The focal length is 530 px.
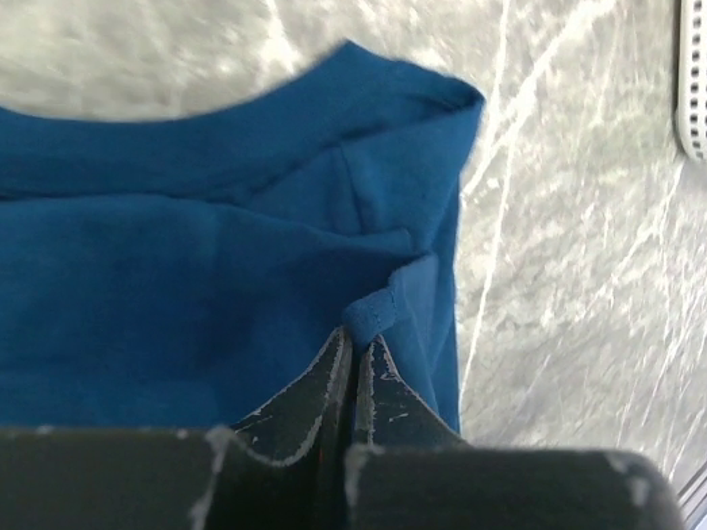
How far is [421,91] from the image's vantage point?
231 mm

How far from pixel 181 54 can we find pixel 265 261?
74mm

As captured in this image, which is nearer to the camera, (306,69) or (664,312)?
(306,69)

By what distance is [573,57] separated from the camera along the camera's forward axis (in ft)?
1.023

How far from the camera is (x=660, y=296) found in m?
0.444

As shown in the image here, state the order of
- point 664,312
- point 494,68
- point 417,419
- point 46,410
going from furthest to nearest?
1. point 664,312
2. point 494,68
3. point 46,410
4. point 417,419

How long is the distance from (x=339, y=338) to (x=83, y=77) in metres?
0.111

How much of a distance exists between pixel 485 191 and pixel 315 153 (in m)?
0.114

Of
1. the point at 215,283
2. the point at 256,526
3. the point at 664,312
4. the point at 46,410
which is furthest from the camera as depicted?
the point at 664,312

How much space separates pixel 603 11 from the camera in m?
0.323

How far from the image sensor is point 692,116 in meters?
0.390

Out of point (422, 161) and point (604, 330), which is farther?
point (604, 330)

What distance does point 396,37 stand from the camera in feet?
0.757

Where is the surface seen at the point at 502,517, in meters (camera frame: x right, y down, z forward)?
(0.009, 0.015, 0.030)

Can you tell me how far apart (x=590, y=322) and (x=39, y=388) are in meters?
0.341

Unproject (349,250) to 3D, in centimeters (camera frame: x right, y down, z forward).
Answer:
(-0.1, -0.5, 20.7)

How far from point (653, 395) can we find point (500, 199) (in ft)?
1.015

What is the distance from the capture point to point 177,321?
0.597 ft

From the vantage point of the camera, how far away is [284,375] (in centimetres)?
19.9

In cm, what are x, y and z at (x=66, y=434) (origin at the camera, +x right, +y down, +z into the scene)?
(-1.8, 1.1, 3.5)

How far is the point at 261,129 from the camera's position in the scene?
0.194m

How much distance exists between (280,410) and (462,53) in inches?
8.64
